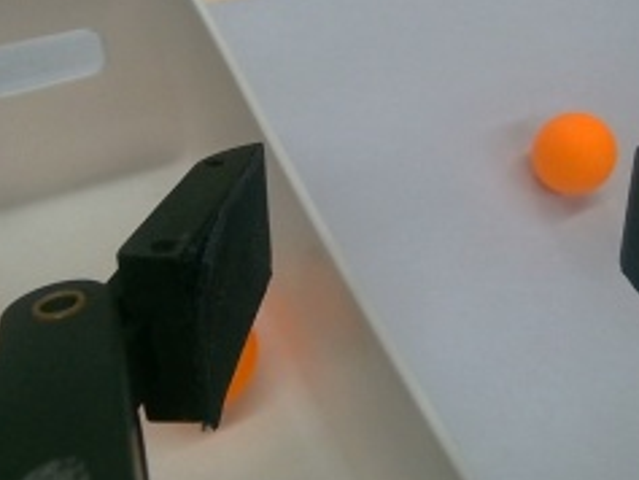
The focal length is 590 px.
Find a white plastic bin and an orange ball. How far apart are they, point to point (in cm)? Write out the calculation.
White plastic bin: at (33, 95), depth ~ 20.5 cm
Orange ball: at (572, 149), depth ~ 27.6 cm
Gap across the image ~ 21.2 cm
Depth gap = 27.6 - 20.5 = 7.1 cm
Total distance = sqrt(gap across the image**2 + depth gap**2) = sqrt(21.2**2 + 7.1**2) = 22.4 cm
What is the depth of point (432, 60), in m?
0.332
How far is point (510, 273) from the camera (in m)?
0.269
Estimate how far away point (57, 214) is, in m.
0.235
